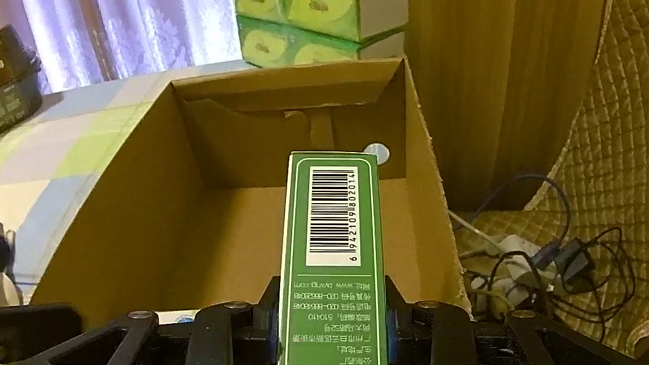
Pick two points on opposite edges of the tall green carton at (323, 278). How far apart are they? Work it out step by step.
Real size: about 2.7 cm
Edge pixels: (281, 278), (384, 278)
Size in pixels = 384 - 281 = 103 px
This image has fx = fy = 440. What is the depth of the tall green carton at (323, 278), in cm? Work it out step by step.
Distance = focal length * real size / size in pixels = 440 * 2.7 / 103 = 11.5 cm
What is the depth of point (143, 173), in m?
0.318
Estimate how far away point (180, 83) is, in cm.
36.6
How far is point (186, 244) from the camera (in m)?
0.380
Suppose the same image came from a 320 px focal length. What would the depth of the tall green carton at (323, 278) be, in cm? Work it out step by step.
Distance = focal length * real size / size in pixels = 320 * 2.7 / 103 = 8.4 cm
